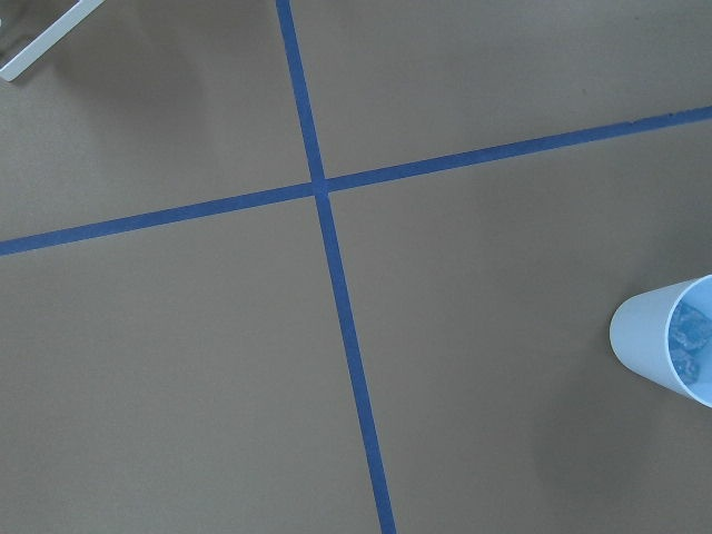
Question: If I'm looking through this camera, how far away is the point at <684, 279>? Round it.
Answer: About 37 cm

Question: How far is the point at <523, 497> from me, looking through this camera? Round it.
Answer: About 36 cm

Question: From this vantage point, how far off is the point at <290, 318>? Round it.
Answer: About 36 cm

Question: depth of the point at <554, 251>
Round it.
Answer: About 37 cm

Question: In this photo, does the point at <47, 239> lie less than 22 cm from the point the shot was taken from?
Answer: Nope

